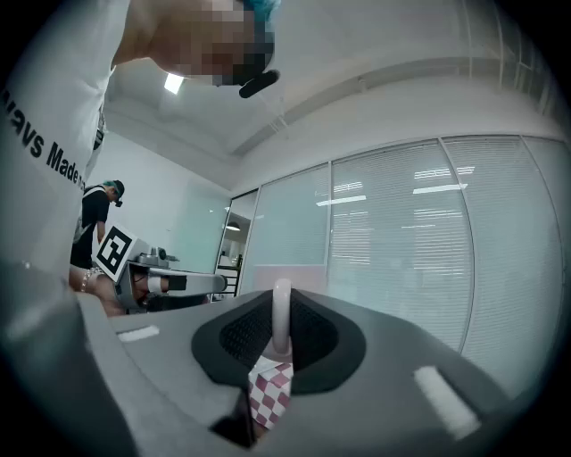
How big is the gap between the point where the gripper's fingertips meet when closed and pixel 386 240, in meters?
1.147

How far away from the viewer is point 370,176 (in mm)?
1144

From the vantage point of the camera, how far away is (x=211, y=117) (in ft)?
7.392

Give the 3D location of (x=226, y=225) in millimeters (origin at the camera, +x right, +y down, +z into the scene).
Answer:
(-1313, -28, 2834)

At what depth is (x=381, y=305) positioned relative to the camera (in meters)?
0.791

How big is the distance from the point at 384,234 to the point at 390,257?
0.623 feet

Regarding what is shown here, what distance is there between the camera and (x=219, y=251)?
2.679 metres

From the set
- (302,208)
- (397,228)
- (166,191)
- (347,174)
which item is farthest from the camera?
(166,191)

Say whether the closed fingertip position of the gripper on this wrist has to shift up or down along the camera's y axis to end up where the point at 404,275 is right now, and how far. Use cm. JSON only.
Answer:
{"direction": "down", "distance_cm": 30.3}

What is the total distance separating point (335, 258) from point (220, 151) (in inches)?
137.26

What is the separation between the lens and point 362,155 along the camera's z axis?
4.113 ft

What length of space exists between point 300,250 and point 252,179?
1.880 m

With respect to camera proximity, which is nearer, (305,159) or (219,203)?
(305,159)

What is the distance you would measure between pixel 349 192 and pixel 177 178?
3.004m

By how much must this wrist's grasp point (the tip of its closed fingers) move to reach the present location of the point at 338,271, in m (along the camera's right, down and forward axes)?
(0.460, 0.334, 0.970)

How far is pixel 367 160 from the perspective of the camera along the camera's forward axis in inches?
47.66

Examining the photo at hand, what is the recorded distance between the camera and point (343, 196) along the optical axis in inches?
49.62

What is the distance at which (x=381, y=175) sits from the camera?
1077 mm

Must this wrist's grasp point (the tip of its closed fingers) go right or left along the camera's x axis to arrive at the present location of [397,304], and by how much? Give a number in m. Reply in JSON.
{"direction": "right", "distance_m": 0.814}

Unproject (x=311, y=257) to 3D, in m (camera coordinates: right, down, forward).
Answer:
(0.256, 0.302, 1.283)

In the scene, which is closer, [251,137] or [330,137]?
[330,137]

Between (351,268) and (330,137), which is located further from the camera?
(330,137)

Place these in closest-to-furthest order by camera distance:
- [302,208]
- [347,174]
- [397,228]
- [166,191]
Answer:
[397,228] → [347,174] → [302,208] → [166,191]

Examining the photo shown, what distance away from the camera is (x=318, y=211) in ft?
4.597

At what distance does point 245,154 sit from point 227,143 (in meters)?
0.564

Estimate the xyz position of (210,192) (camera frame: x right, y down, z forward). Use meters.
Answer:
(-1.632, -0.742, 2.648)

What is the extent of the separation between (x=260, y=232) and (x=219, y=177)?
6.429 ft
